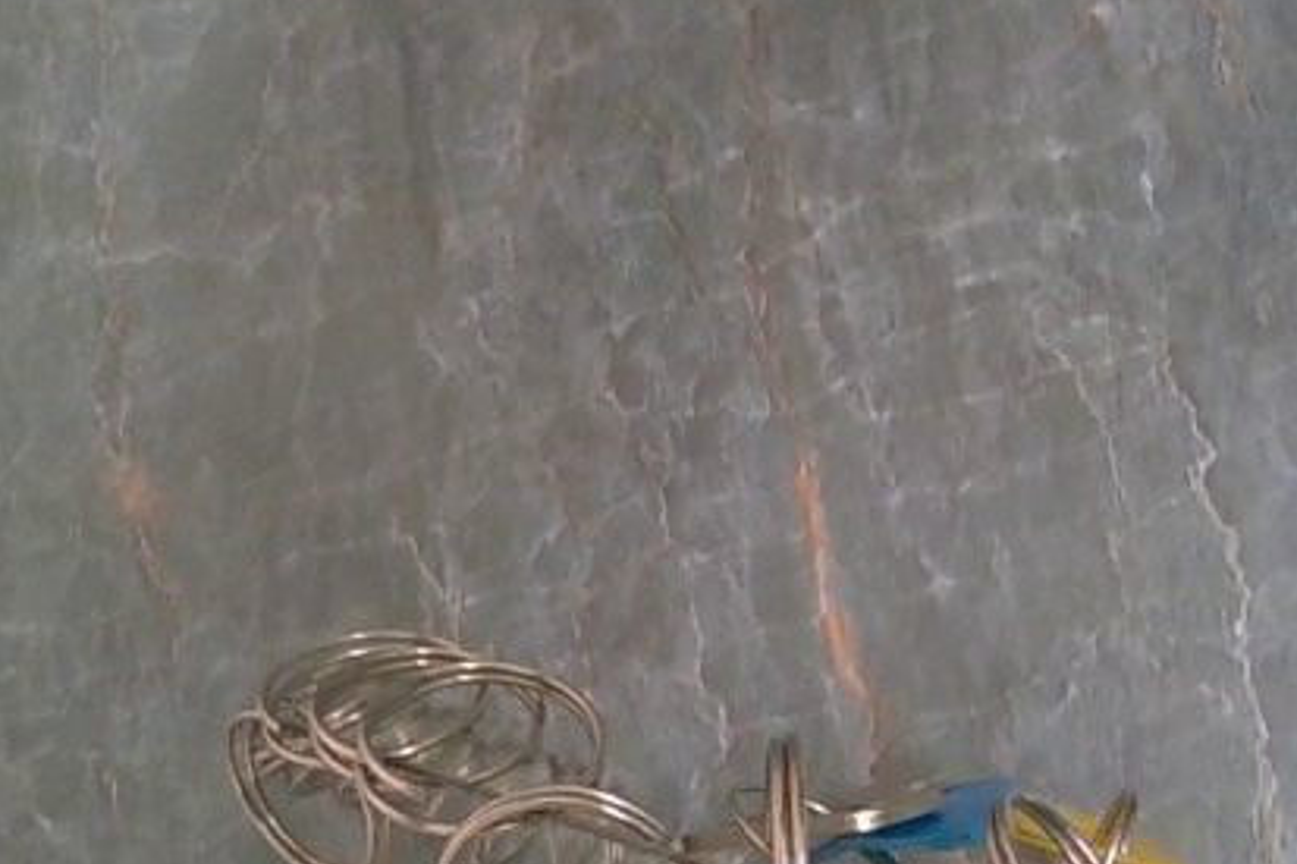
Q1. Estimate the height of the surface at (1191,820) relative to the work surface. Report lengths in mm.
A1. 0

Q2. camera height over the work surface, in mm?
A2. 266

